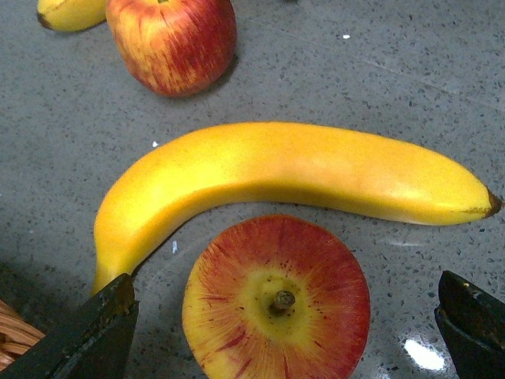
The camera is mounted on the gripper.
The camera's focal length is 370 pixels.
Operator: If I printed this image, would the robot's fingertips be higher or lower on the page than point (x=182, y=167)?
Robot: lower
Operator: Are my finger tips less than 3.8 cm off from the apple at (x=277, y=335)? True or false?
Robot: true
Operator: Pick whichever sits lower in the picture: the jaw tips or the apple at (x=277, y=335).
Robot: the apple at (x=277, y=335)
